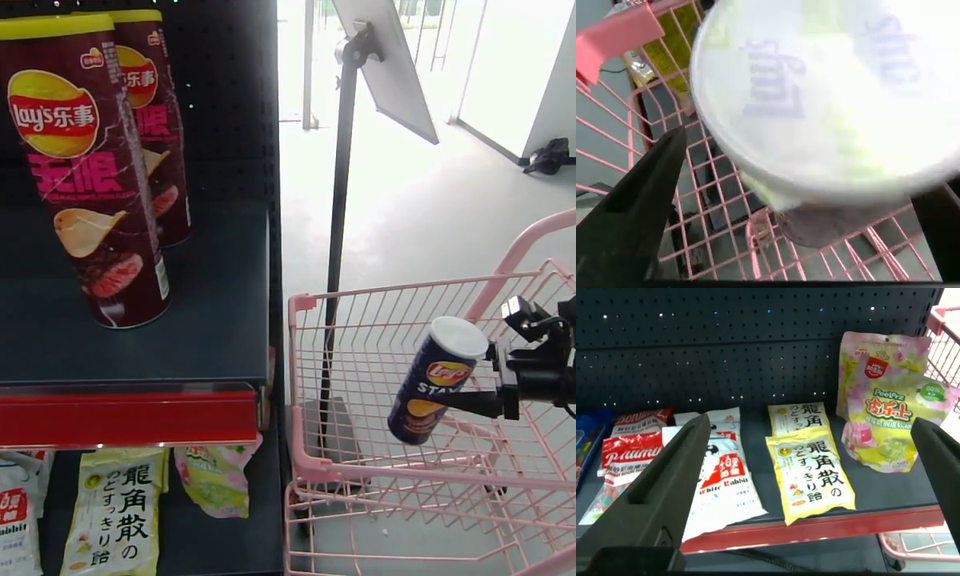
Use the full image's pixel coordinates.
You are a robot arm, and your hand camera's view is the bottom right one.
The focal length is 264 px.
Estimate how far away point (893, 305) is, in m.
0.49
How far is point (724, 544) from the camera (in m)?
0.44
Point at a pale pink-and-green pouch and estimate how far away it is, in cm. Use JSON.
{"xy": [884, 400], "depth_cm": 43.0}
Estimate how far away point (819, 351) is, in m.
0.54
